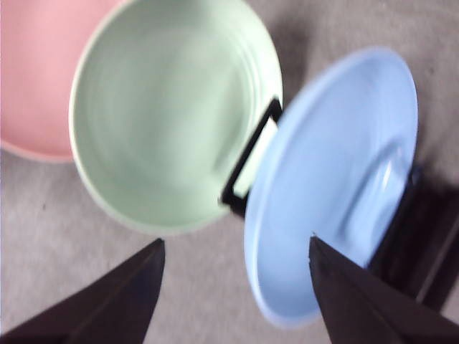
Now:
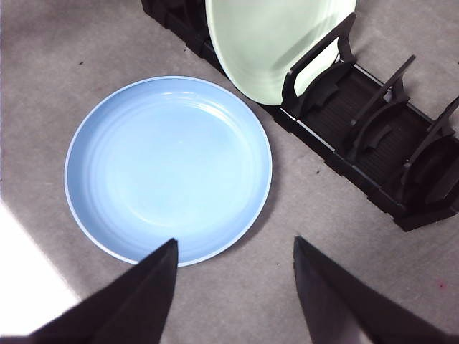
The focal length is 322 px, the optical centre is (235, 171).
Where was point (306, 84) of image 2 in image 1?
[254, 171]
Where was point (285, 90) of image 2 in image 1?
[228, 201]
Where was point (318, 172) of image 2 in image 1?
hidden
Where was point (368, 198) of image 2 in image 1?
hidden
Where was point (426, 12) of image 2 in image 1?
[381, 12]
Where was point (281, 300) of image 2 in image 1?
out of view
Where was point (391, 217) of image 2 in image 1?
hidden
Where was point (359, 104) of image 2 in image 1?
hidden
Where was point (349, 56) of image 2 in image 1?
hidden
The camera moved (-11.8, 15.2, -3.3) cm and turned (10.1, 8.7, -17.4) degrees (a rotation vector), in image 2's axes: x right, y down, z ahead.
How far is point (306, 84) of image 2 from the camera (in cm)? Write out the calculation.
Match in image 1: (254, 171)
Lens distortion: small
With the camera's turn undone = (254, 171) rotated by (-10.1, -8.7, 17.4) degrees = (196, 226)
Disparity in y = 226 - 84 = 142 px
Pixels from centre = 226 - 171 = 55 px
Depth = (focal length × move down - pixels from centre × move ahead) / disparity = (322 × 15.2 - 55 × (-3.3)) / 142 = (4894.4 - (-181.5)) / 142 = 5075.9 / 142 = 35.7 cm
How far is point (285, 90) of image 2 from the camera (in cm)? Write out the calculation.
Match in image 1: (228, 201)
Lens distortion: small
With the camera's turn undone = (228, 201) rotated by (-10.1, -8.7, 17.4) degrees = (160, 249)
Disparity in y = 249 - 90 = 159 px
Pixels from centre = 249 - 171 = 78 px
Depth = (focal length × move down - pixels from centre × move ahead) / disparity = (322 × 15.2 - 78 × (-3.3)) / 159 = (4894.4 - (-257.4)) / 159 = 5151.8 / 159 = 32.4 cm
